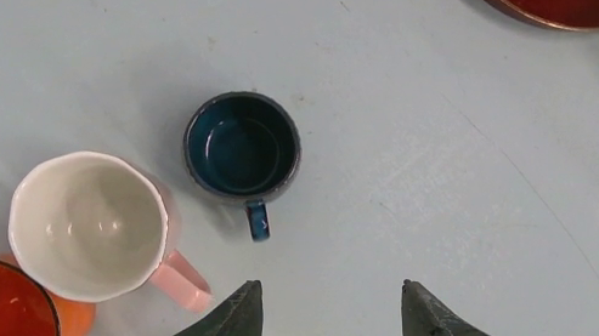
**Question:** To guard the pink handle located at (x=176, y=277) against a sideways collision with the orange mug located at (x=11, y=331), on which side of the pink handle located at (x=176, y=277) should a bumper go, left or right?
**Answer:** left

**Question:** Which side edge of the image is the dark blue mug located at (x=241, y=143) not nearer to than the orange mug located at (x=11, y=331), right or left?
**Answer:** left

